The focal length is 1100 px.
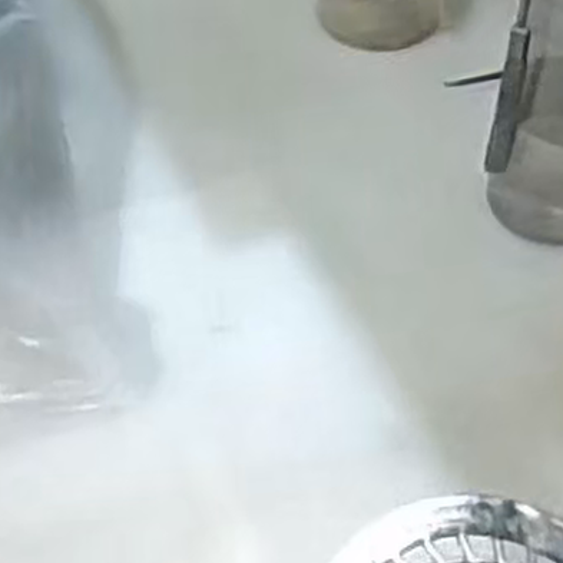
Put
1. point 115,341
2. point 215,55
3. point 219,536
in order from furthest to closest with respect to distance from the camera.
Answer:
point 215,55, point 115,341, point 219,536

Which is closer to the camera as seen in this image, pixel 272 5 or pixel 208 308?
pixel 208 308

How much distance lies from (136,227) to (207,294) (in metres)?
0.068

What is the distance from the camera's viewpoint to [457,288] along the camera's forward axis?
619mm

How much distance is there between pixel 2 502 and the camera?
55.8 cm

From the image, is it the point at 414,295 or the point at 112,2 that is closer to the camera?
the point at 414,295

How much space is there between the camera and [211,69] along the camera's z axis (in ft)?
2.456

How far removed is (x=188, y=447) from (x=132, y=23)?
342 millimetres

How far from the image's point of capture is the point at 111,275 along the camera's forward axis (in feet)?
2.091

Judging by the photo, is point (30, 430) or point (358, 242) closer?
point (30, 430)

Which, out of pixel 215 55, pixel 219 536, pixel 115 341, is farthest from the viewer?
pixel 215 55

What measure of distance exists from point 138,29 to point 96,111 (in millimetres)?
85

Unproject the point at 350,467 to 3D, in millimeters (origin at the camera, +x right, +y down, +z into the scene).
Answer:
(34, 93, 555)

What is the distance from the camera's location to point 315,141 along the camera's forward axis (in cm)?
69.9

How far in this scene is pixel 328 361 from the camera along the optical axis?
0.599 metres

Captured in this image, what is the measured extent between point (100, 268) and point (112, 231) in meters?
0.030

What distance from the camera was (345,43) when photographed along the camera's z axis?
747 mm

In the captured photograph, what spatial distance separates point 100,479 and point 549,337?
0.248 metres

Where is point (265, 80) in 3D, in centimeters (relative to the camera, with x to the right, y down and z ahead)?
(-1.1, -13.5, 73.9)

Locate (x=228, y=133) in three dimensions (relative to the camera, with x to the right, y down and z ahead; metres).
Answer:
(-0.035, -0.096, 0.711)

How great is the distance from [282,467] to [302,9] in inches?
14.12

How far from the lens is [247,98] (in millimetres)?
731

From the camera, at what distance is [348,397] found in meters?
0.584
